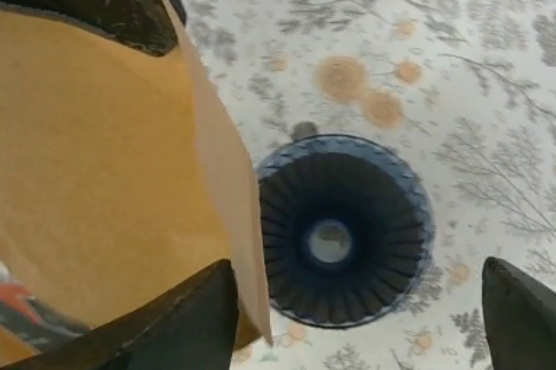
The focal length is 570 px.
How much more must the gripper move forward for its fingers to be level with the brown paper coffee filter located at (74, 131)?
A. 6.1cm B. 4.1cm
B.
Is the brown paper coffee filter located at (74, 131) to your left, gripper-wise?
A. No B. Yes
B.
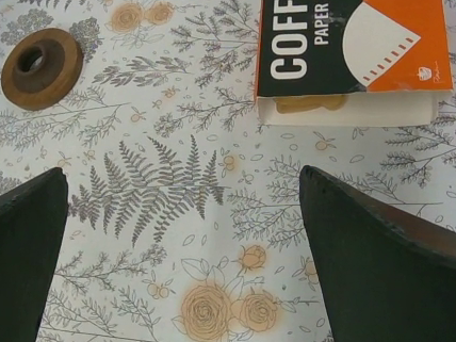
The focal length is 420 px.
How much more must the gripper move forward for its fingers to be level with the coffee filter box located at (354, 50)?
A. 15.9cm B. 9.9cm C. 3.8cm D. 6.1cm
A.
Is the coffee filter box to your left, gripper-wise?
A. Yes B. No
B.
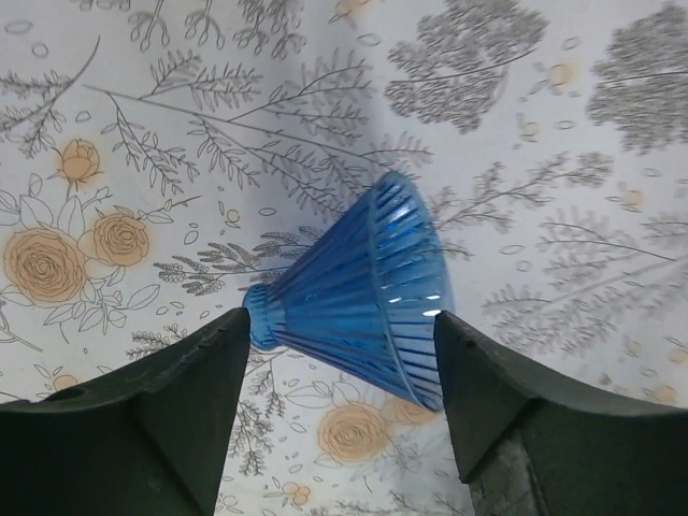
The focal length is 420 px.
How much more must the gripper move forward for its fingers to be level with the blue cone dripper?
0.5cm.
